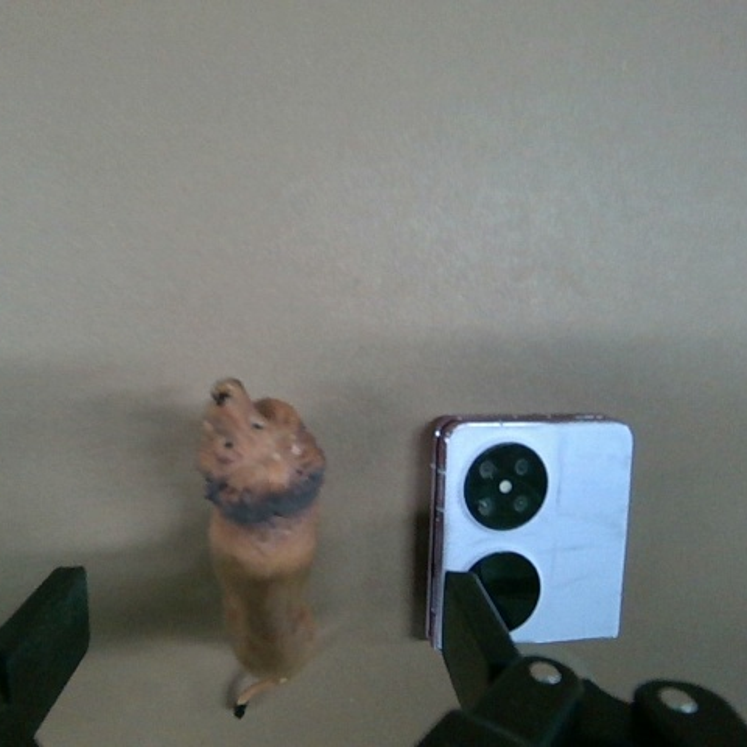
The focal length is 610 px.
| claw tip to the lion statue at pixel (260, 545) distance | 0.9 inches. |
